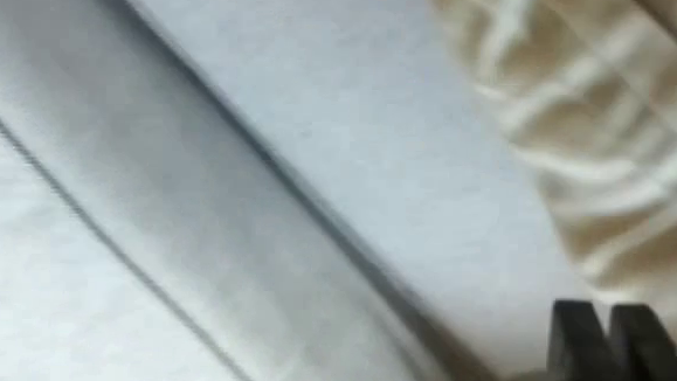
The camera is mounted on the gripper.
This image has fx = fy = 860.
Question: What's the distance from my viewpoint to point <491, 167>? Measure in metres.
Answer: ~0.423 metres

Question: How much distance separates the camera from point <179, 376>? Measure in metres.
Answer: ~0.441 metres

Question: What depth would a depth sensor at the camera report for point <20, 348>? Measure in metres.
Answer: ~0.453 metres

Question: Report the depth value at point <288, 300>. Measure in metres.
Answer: ~0.451 metres

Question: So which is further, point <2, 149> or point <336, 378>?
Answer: point <336, 378>

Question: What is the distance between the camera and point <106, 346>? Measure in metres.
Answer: ~0.438 metres

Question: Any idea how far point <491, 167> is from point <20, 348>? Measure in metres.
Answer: ~0.257 metres

